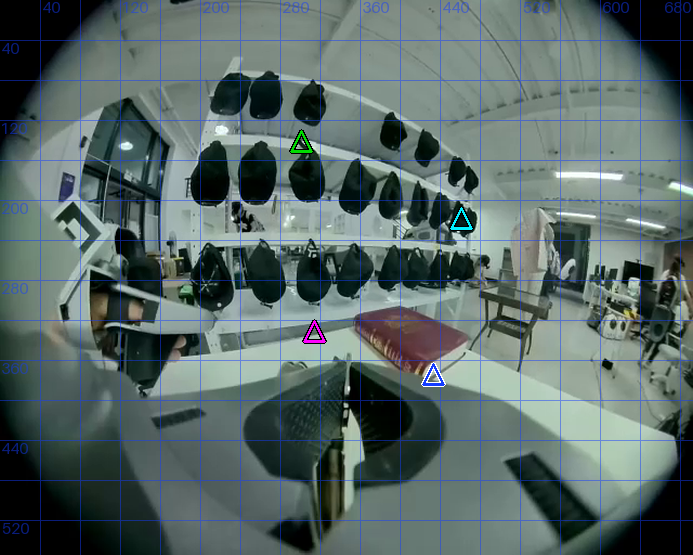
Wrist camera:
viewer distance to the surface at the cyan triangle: 111 cm
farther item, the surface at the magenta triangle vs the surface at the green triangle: The surface at the magenta triangle
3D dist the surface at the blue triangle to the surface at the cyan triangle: 133 cm
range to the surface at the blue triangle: 24 cm
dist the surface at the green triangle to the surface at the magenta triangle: 149 cm
